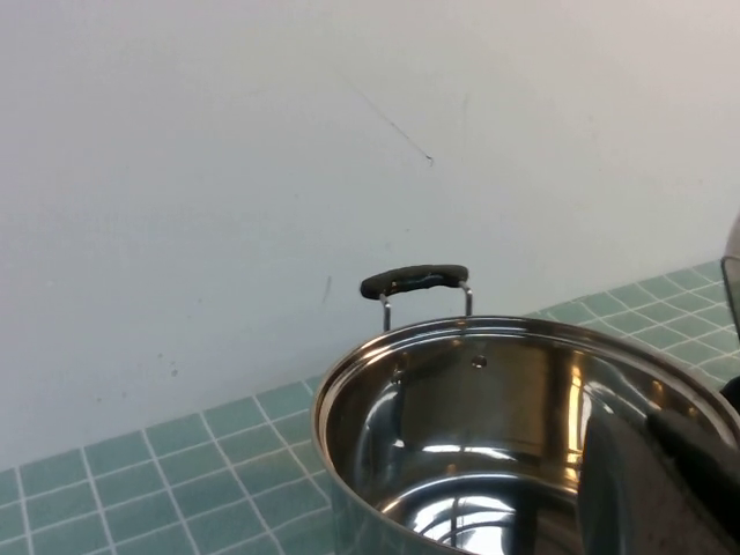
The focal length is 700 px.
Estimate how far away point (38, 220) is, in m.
0.530
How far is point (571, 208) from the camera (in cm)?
81.4
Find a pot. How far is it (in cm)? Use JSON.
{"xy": [448, 422], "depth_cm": 50.8}
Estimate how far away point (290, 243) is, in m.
0.645
